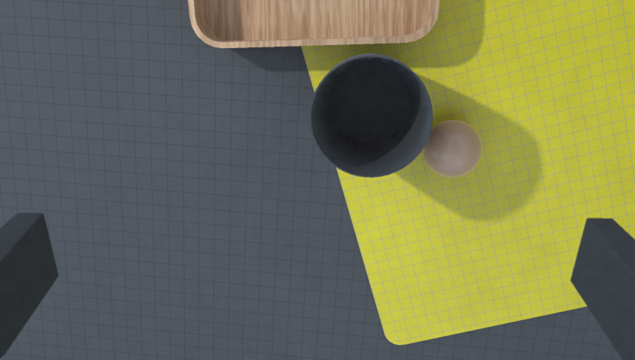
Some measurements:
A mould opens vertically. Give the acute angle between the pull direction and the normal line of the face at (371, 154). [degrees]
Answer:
83 degrees
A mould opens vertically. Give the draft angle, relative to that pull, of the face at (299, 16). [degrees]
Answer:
90 degrees
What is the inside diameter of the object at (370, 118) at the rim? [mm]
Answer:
71 mm
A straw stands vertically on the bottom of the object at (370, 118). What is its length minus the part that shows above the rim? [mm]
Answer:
70 mm
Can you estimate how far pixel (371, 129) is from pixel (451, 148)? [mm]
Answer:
63 mm
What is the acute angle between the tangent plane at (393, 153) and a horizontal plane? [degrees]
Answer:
85 degrees
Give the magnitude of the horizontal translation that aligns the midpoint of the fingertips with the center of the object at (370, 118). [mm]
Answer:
18 mm
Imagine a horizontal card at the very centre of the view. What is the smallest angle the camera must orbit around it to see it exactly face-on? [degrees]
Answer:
17 degrees
